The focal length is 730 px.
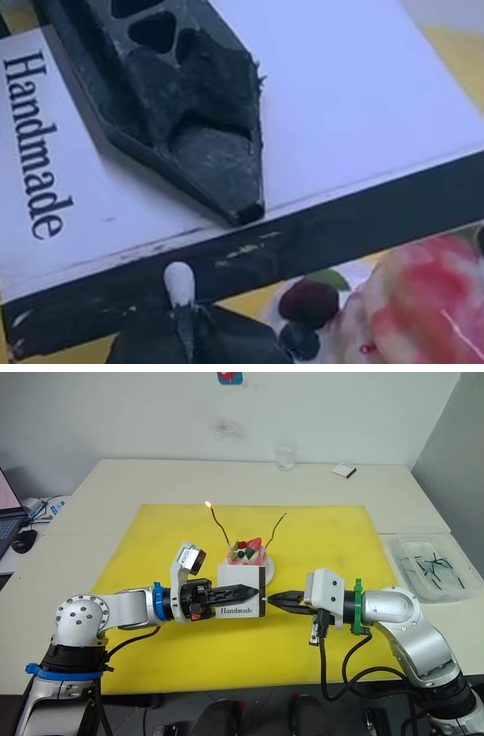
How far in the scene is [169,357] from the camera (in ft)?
0.257

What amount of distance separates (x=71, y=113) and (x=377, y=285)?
0.132m

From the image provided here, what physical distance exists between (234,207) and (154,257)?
0.014m

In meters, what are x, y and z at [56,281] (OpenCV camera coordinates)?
(-0.029, 0.015, 0.109)

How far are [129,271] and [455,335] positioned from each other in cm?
12.4

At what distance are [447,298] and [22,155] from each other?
0.133 m

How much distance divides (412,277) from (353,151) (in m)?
0.108

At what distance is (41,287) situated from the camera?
4.28 inches

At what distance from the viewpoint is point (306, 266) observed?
0.111 m

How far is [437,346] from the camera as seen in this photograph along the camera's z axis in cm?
20.9

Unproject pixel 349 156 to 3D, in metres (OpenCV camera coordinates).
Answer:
(0.016, -0.004, 0.120)

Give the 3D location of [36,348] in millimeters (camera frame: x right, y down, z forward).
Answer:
(-31, 25, 105)

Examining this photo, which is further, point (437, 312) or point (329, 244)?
point (437, 312)

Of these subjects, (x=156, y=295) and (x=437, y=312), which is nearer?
(x=156, y=295)

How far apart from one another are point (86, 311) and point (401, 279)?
13.3 centimetres

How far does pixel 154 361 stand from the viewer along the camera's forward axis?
7.8 centimetres

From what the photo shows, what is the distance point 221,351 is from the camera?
81 millimetres

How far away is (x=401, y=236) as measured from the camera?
0.374 ft

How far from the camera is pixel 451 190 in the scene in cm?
11.7

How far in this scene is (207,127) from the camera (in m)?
0.119
